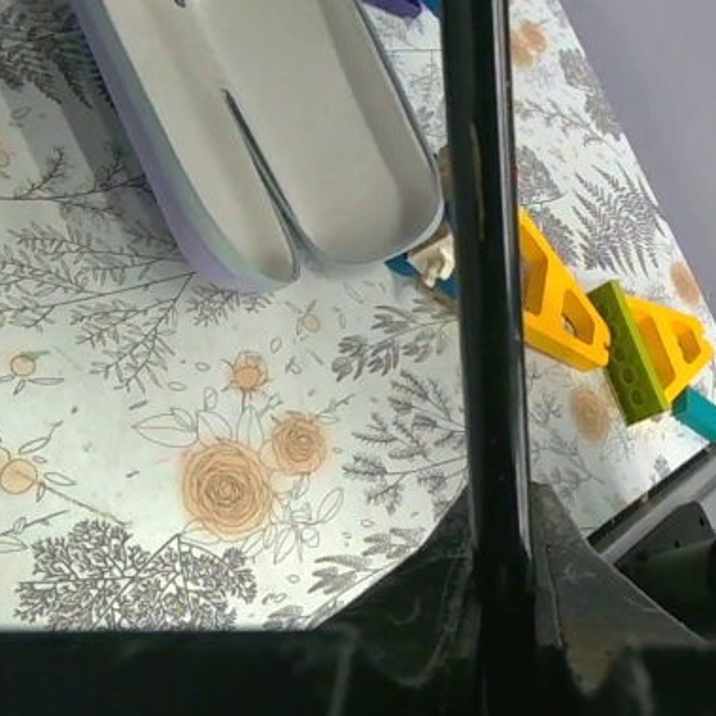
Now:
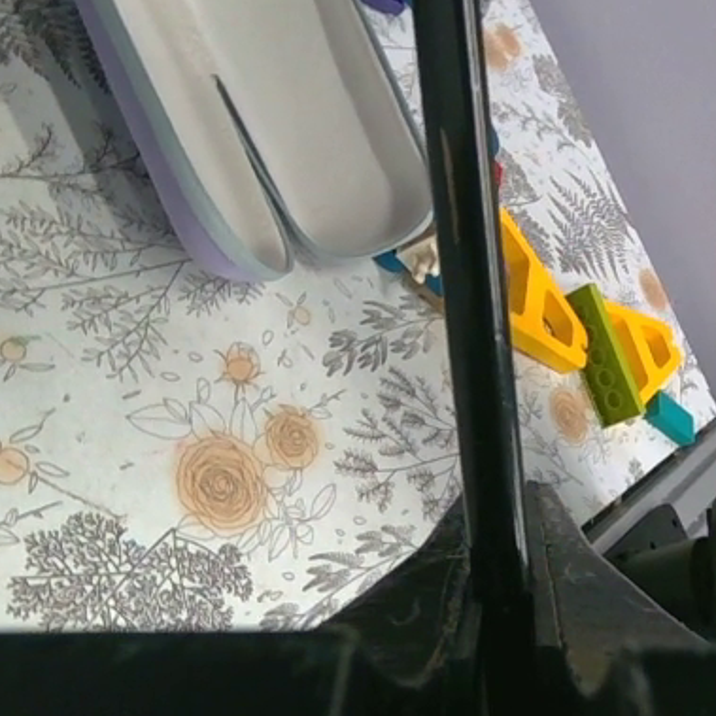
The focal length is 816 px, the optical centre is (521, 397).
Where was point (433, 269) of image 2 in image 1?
[443, 272]
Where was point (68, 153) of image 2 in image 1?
[79, 174]
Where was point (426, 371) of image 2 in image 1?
[439, 373]
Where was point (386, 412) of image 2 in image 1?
[396, 416]
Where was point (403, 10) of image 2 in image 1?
[421, 13]
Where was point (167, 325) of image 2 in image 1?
[174, 337]
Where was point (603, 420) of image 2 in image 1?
[627, 418]
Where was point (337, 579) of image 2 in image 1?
[343, 581]
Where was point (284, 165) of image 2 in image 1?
[293, 174]
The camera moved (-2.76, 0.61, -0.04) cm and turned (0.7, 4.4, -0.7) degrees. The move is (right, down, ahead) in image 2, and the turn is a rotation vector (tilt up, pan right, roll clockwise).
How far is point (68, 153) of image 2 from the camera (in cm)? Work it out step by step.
Match in image 1: (79, 174)
Lens distortion: small
Without the rotation = (79, 174) rotated by (-0.7, -4.4, 0.7) degrees = (-1, 169)
Parallax in x = -1 − 68 = -69 px
Pixels from centre = -1 − 521 = -522 px
Depth = (focal length × move right − pixels from centre × move ahead) / parallax = (816 × (-2.76) − (-522) × (-0.04)) / (-69) = (-2252.16 − 20.88) / (-69) = -2273.04 / (-69) = 32.9 cm
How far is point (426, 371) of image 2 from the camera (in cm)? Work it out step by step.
Match in image 1: (439, 373)
Lens distortion: small
Without the rotation = (439, 373) rotated by (-0.7, -4.4, 0.7) degrees = (375, 381)
Parallax in x = 375 − 426 = -51 px
Pixels from centre = 375 − 521 = -146 px
Depth = (focal length × move right − pixels from centre × move ahead) / parallax = (816 × (-2.76) − (-146) × (-0.04)) / (-51) = (-2252.16 − 5.84) / (-51) = -2258 / (-51) = 44.3 cm
